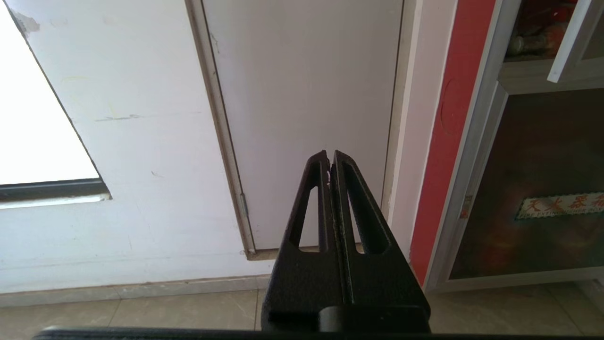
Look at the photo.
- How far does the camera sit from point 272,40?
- 80.7 cm
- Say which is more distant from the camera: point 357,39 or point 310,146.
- point 310,146
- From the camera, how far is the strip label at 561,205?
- 89.2 cm
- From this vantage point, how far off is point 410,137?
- 93.5 cm
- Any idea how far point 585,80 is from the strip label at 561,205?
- 39.3 cm
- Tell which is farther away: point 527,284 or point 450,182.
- point 527,284
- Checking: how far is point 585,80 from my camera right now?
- 67.3 cm
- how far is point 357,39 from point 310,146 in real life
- 34.5 cm
